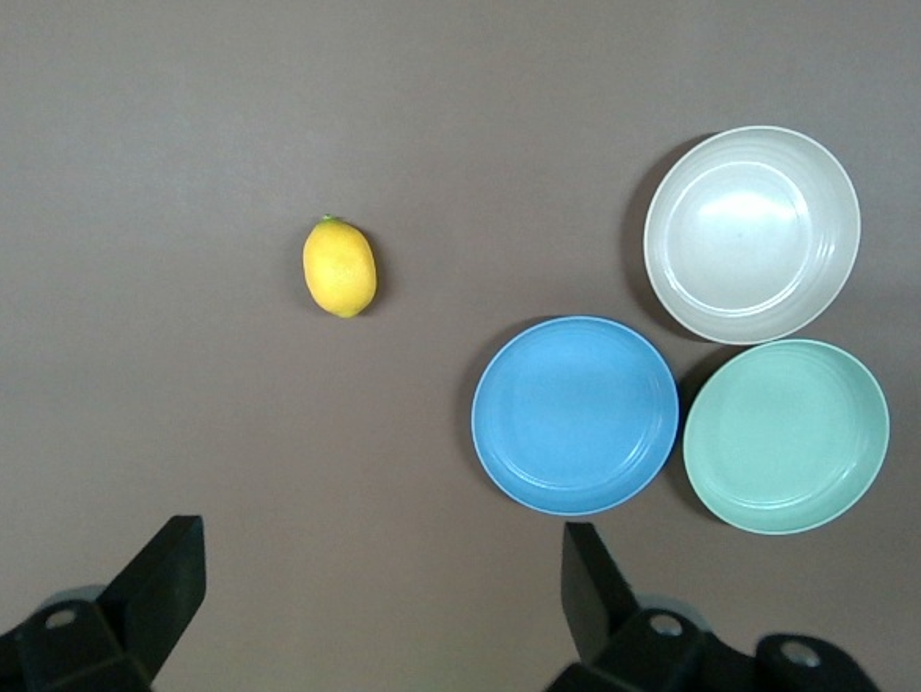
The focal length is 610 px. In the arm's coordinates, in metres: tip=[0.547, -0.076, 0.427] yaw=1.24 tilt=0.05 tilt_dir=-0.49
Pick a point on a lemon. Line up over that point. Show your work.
Lemon: at (340, 266)
Spot straight below the gripper: (416, 326)
Gap right in the image ~ -0.061 m
Gap up in the image ~ 0.061 m
Image right, in the arm's axes = (cos(yaw), sin(yaw)) = (cos(1.24), sin(1.24)) = (0.325, 0.946)
Image up, in the arm's axes = (-sin(yaw), cos(yaw)) = (-0.946, 0.325)
Move = gap right * image right + gap up * image up = -0.061 * (0.325, 0.946) + 0.061 * (-0.946, 0.325) = (-0.078, -0.038) m
New position = tip + move = (0.547, -0.076) + (-0.078, -0.038) = (0.469, -0.114) m
Distance to move = sqrt((-0.078)**2 + (-0.038)**2) = 0.087 m
Lined up before the move (within 0.02 m)? 0.087 >= 0.02, so no
